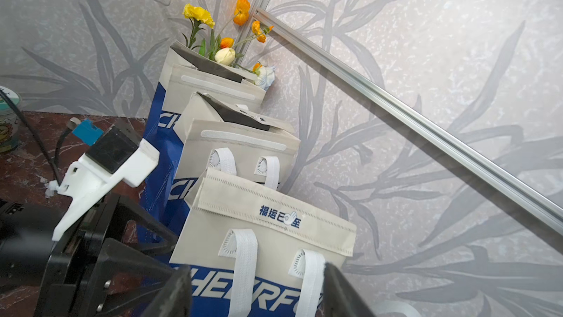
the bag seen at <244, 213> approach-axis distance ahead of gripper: 4.9 inches
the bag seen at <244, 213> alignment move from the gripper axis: left by 0.6 inches / down by 3.4 inches
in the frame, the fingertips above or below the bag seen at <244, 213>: below
